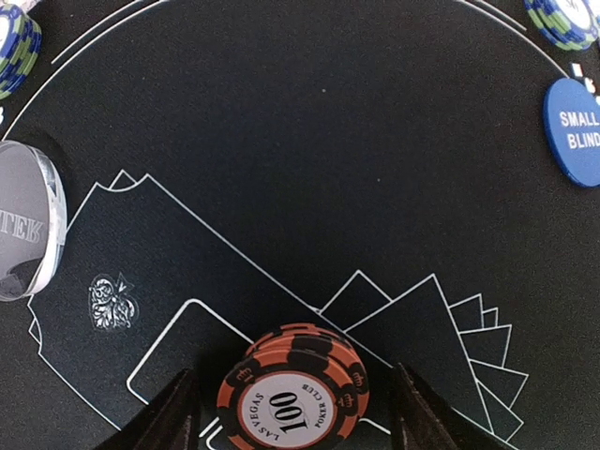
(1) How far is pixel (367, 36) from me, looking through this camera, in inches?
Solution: about 3.9in
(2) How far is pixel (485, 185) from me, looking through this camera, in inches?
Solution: about 3.9in
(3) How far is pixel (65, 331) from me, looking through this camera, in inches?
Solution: about 3.7in
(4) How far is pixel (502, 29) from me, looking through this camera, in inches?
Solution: about 3.9in
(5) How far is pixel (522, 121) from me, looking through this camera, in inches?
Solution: about 3.9in
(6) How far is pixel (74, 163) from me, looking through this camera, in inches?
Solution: about 3.7in
